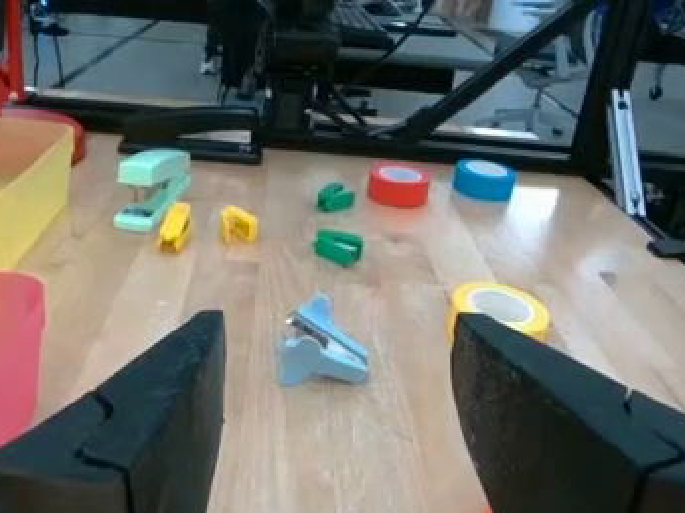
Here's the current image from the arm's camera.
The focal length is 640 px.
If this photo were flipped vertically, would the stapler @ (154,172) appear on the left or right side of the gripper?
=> left
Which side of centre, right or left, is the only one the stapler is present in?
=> left
